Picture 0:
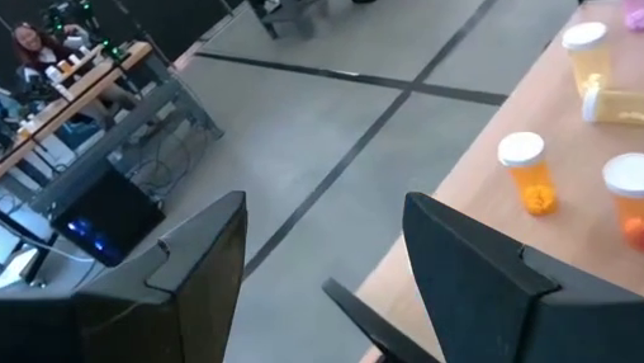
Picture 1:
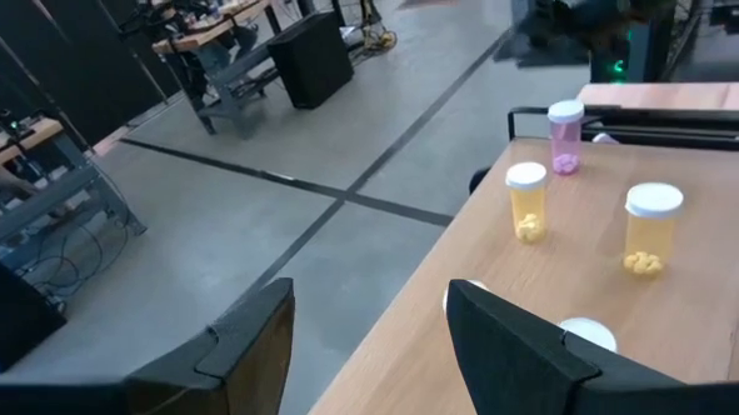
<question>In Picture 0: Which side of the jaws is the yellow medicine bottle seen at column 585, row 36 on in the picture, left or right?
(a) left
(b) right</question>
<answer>(b)</answer>
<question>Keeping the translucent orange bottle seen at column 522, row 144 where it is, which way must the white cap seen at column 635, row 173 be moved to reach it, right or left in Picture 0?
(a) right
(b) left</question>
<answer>(b)</answer>
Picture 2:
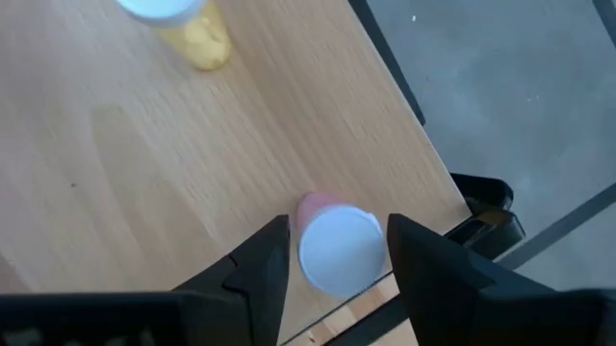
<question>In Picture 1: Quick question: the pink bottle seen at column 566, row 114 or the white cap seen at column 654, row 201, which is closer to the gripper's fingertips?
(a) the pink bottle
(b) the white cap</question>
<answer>(b)</answer>
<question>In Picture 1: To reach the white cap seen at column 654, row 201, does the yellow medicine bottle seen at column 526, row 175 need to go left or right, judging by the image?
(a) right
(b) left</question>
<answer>(a)</answer>
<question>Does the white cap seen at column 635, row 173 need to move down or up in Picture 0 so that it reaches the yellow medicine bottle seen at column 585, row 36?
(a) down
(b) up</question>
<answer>(b)</answer>
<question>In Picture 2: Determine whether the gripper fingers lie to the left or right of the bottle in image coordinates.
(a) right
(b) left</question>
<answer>(a)</answer>
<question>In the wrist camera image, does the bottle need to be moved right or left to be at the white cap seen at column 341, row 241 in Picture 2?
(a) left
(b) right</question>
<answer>(b)</answer>
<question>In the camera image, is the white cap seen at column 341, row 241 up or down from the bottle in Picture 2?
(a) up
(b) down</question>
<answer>(b)</answer>
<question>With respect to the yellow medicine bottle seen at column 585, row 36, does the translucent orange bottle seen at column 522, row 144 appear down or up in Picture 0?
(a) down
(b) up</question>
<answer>(a)</answer>
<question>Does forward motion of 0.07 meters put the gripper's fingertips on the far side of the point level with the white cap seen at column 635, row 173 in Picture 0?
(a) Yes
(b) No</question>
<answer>(b)</answer>
